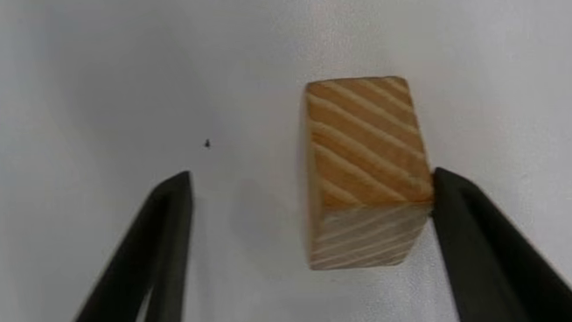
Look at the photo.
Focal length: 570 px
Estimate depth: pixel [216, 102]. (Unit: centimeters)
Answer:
13.6 centimeters
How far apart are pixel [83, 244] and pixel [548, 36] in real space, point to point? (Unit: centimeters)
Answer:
12.6 centimeters
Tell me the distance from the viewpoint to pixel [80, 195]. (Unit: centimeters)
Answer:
13.6 centimeters
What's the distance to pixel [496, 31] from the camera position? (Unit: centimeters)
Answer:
14.1 centimeters
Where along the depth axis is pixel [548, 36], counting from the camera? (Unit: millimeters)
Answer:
143 millimeters
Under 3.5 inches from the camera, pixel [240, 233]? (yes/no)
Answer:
No
